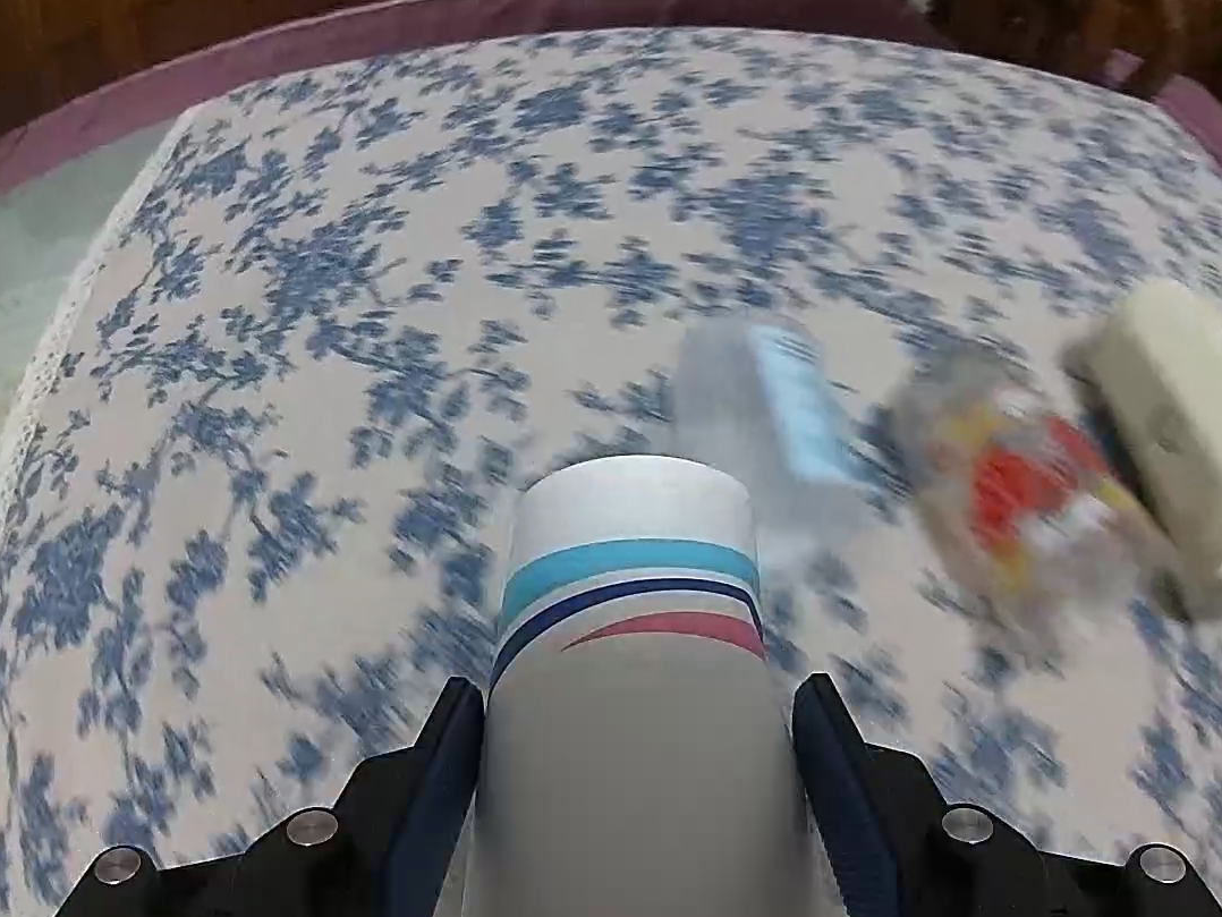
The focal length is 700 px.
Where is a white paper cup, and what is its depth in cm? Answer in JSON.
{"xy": [633, 721], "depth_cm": 9.9}
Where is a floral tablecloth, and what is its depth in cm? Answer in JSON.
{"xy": [327, 290], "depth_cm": 30.7}
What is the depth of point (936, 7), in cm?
79.8
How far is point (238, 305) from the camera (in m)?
0.303
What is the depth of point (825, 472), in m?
0.193
